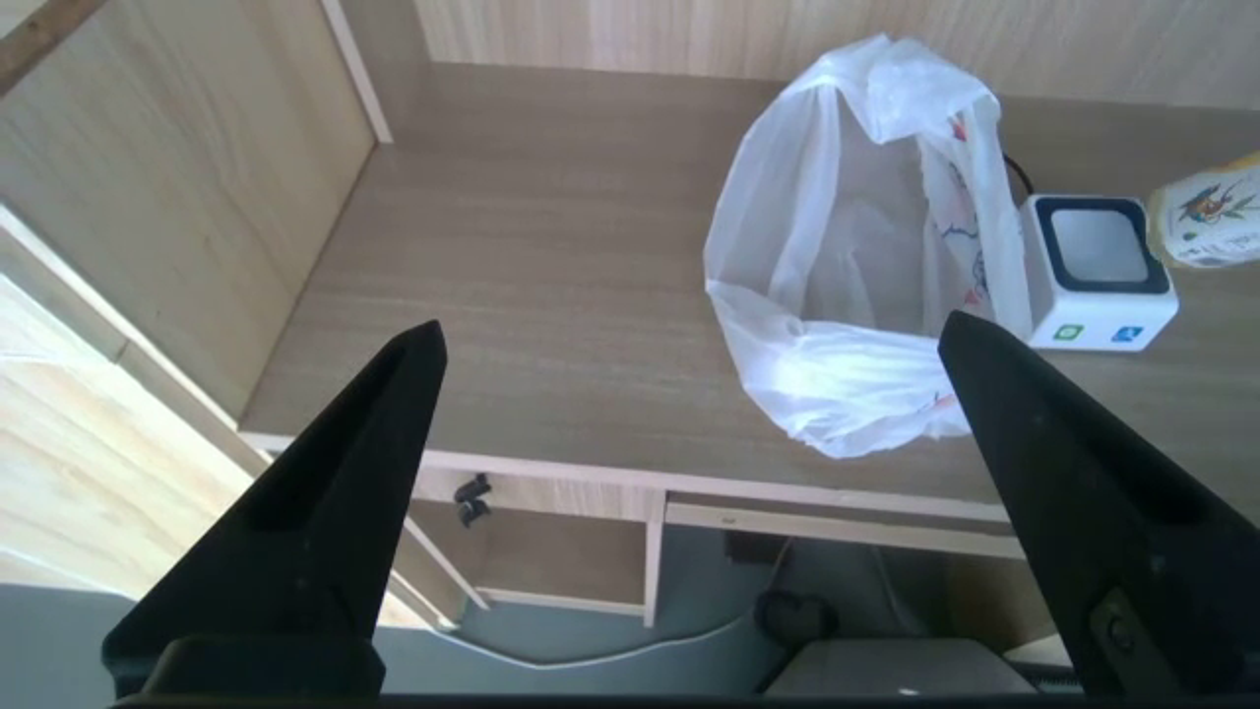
the bag, width
Reply in plain English.

The real width of the bag is roughly 22.5 cm.

Let me know the depth of the bag. Reply in plain English.

From the look of it, the bag is 55.9 cm from the camera.

